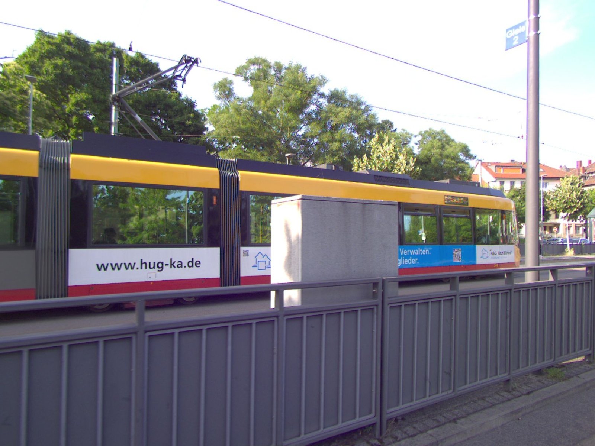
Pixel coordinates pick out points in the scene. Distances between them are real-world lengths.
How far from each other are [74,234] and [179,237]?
2000 millimetres

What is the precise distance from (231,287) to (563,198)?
27.9 meters

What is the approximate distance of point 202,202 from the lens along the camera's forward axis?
25.9ft

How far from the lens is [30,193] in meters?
6.22

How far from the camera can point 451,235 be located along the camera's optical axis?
1261cm

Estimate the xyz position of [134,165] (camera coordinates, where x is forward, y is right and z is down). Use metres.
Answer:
(7.29, -3.30, -1.12)

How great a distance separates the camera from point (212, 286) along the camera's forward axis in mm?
8035

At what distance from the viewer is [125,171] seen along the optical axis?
718 centimetres

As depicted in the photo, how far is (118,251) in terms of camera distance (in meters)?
7.02

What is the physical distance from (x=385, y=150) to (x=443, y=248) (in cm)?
674

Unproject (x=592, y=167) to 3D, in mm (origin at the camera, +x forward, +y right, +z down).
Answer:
(80086, 62128, -11285)

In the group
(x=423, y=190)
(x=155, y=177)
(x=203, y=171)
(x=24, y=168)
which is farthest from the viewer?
(x=423, y=190)

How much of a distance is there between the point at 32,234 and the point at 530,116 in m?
7.56

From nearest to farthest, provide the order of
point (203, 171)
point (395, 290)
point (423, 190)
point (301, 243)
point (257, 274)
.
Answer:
point (301, 243) → point (203, 171) → point (257, 274) → point (395, 290) → point (423, 190)

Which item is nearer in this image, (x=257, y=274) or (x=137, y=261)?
(x=137, y=261)

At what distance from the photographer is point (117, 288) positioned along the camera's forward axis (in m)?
6.99

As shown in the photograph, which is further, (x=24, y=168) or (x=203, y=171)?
(x=203, y=171)

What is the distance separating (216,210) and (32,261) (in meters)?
3.59

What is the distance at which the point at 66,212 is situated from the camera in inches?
256

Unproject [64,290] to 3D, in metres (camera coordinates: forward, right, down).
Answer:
(6.43, -4.21, 1.17)

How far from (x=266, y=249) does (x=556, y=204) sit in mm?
31369

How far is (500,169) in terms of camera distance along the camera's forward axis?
251 feet
